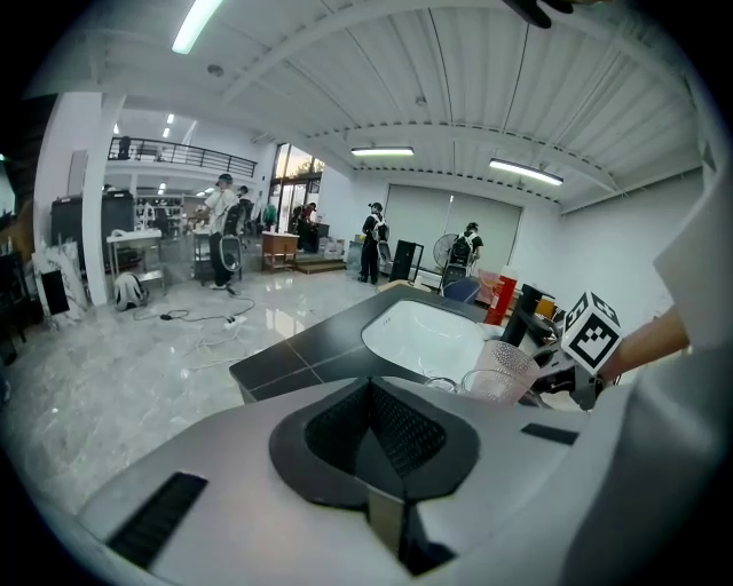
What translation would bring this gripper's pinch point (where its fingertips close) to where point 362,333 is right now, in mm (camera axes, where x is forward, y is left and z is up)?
(268, 22, -40)

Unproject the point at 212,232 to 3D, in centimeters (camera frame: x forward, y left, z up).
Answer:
(180.8, 212.1, 80.3)

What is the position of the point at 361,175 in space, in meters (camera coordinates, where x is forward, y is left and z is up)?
(4.299, 0.210, 3.253)

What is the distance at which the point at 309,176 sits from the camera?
4.279 m

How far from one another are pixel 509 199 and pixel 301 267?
4.923 metres

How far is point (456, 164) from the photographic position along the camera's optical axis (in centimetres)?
287.8

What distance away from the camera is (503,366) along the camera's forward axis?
16.0 centimetres

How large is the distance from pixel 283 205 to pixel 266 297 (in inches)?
164.10

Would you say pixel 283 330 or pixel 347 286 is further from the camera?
pixel 347 286

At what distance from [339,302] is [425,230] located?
303.5 cm

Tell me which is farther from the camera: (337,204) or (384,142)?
(337,204)

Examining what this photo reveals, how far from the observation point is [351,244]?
14.433ft

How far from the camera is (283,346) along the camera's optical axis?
0.273m

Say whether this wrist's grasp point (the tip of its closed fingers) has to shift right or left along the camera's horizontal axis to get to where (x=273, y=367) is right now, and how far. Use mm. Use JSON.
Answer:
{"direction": "left", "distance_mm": 148}

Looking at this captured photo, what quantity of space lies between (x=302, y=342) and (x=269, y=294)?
7.368 ft

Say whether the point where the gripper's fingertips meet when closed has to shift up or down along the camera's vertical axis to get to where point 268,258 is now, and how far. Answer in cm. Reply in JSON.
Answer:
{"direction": "up", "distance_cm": 70.2}

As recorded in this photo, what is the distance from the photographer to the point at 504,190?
9.989 ft

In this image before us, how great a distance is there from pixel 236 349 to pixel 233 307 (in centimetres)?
77.8

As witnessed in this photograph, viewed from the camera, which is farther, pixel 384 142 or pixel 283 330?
pixel 384 142

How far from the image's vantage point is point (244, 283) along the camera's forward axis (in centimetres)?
233.5

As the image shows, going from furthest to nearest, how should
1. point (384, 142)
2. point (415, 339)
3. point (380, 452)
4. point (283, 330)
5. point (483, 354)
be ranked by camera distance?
1. point (384, 142)
2. point (283, 330)
3. point (415, 339)
4. point (483, 354)
5. point (380, 452)

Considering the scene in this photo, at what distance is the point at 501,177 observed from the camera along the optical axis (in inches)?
108.32

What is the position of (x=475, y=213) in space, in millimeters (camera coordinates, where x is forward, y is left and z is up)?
(3546, -2555, 1879)

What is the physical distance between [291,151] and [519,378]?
662.5 cm

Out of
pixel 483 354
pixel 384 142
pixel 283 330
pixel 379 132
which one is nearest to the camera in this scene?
pixel 483 354

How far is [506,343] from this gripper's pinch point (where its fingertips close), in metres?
0.208

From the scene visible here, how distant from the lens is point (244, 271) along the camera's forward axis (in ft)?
9.108
